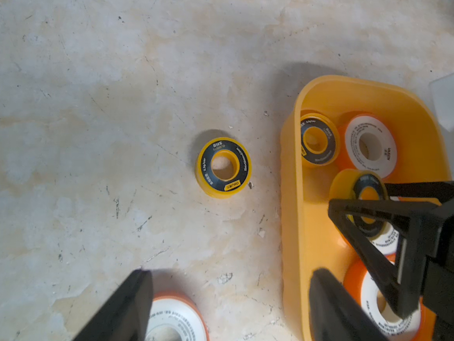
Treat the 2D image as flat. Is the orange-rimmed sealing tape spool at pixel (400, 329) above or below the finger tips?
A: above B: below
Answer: B
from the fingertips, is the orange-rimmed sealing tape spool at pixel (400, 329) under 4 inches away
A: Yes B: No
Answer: B
